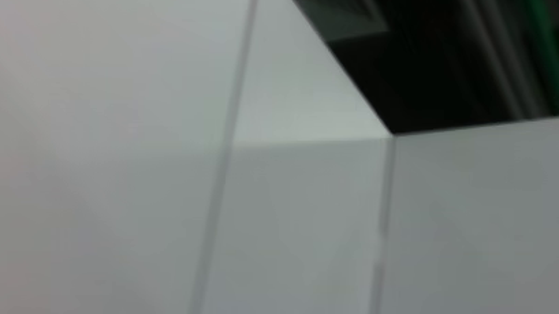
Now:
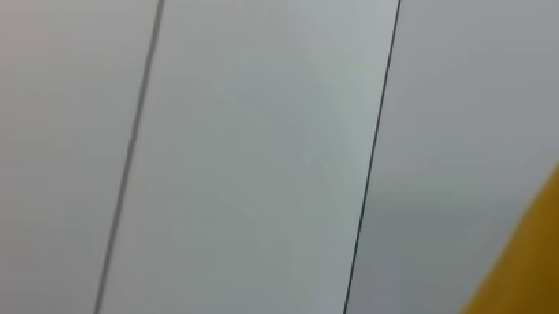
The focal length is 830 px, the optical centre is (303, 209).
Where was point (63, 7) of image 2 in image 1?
out of view
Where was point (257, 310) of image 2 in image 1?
out of view
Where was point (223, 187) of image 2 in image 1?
out of view
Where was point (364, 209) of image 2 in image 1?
out of view
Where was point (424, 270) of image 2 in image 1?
out of view
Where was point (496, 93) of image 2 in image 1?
out of view
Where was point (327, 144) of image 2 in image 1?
out of view
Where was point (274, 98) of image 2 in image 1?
out of view
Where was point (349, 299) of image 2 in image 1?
out of view
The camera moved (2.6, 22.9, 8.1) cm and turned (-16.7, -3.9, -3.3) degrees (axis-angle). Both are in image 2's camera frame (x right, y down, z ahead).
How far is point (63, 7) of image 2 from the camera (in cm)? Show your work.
Same point in image 1: out of view, so can't triangulate
Estimated depth ≈ 53.0 cm
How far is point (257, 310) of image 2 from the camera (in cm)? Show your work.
Same point in image 1: out of view, so can't triangulate
Estimated depth ≈ 73.8 cm
